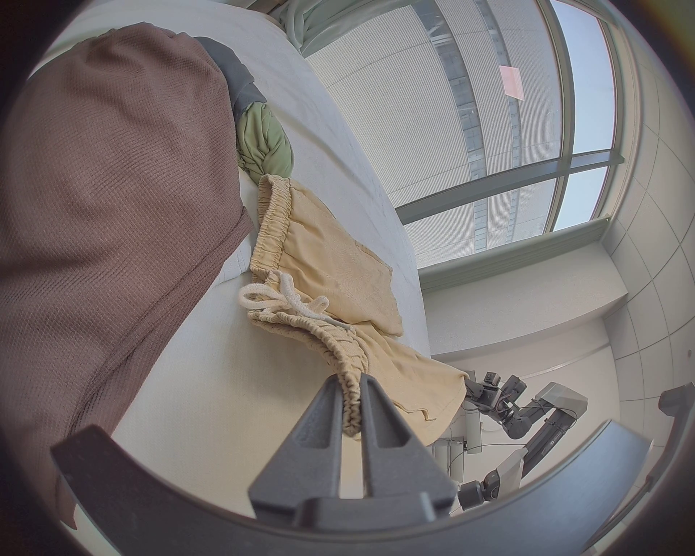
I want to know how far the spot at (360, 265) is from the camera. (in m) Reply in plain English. The spot at (360, 265) sits about 0.364 metres away.
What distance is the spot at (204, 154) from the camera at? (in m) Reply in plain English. Around 0.114 metres.
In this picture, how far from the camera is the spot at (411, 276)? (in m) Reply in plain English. Depth: 1.128 metres.
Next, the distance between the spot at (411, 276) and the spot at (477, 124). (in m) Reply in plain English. Estimated: 1.131 metres.
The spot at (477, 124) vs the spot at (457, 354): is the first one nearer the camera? Yes
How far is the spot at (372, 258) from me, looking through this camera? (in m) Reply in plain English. I'd estimate 0.477 metres.
